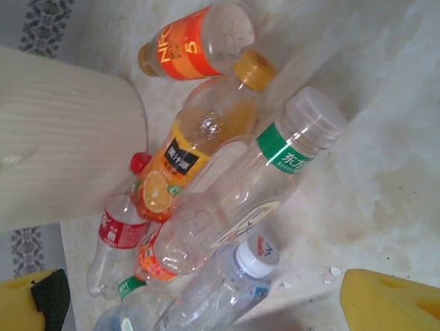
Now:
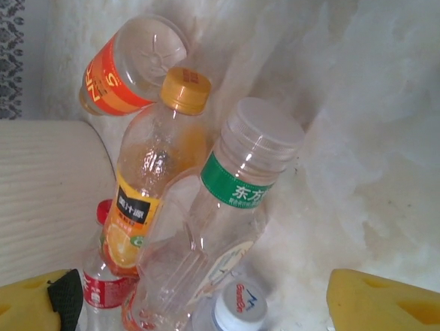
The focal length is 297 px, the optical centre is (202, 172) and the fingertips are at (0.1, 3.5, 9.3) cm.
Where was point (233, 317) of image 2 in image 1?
[254, 258]
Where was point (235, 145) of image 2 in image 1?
[296, 119]
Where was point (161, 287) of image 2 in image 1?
[189, 230]
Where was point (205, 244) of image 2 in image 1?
[247, 195]
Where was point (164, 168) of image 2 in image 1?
[219, 131]
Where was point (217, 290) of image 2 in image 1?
[236, 240]
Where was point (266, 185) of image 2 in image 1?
[309, 157]
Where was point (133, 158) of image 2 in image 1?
[195, 116]
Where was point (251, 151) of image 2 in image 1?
[308, 126]
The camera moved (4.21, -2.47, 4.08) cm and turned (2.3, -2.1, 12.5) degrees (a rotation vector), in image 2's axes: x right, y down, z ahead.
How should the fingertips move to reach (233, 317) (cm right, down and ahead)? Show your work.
Same point in image 1: (254, 258)
Lens distortion: small
Without the rotation = (254, 258) rotated by (-2.3, 2.1, -12.5) degrees = (285, 257)
Shift in y = 257 - 317 = -60 px
Pixels from centre = 257 - 172 = 85 px
Depth = (focal length * move down - pixels from centre * move ahead) / shift = (297 * (-2.47) - 85 * 4.08) / (-60) = (-733.59 - 346.8) / (-60) = -1080.39 / (-60) = 18.0 cm
Right of the camera = (x - centre x) * depth / focal length = (233 - 202) * 18.0 / 297 = 1.9 cm
Down from the camera = (y - centre y) * depth / focal length = (317 - 172) * 18.0 / 297 = 8.8 cm
From the fingertips = (right, down, depth) - fingertips = (1.9, 8.8, 18.0) - (0.1, 3.5, 9.3) = (1.8, 5.3, 8.7) cm
Between the fingers? no
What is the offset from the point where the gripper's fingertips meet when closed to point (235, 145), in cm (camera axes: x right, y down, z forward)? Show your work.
Same point in image 1: (296, 119)
Lens distortion: small
Without the rotation = (296, 119) rotated by (-2.3, 2.1, -12.5) degrees = (295, 110)
Shift in x = 295 - 235 = 60 px
Pixels from centre = 295 - 202 = 93 px
Depth = (focal length * move right - pixels from centre * move ahead) / shift = (297 * 4.21 - 93 * 4.08) / 60 = (1250.37 - 379.44) / 60 = 870.93 / 60 = 14.5 cm
Right of the camera = (x - centre x) * depth / focal length = (235 - 202) * 14.5 / 297 = 1.6 cm
Down from the camera = (y - centre y) * depth / focal length = (145 - 172) * 14.5 / 297 = -1.3 cm
From the fingertips = (right, down, depth) - fingertips = (1.6, -1.3, 14.5) - (0.1, 3.5, 9.3) = (1.5, -4.8, 5.2) cm
Between the fingers? no
